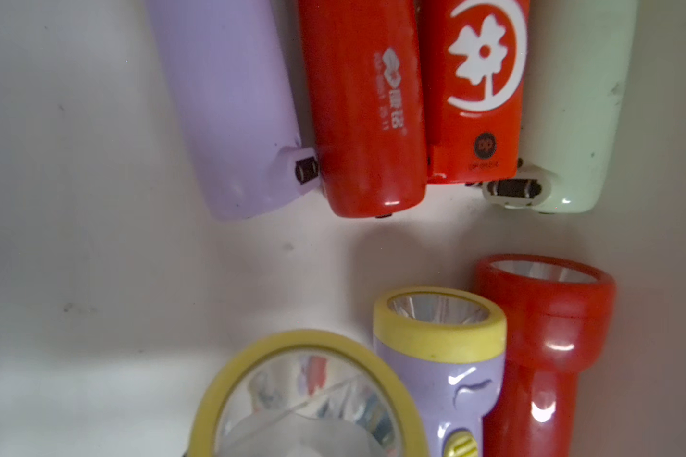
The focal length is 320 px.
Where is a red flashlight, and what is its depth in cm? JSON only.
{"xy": [356, 1], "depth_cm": 8.9}
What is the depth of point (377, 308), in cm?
11.8
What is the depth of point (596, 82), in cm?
10.9
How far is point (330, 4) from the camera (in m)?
0.091
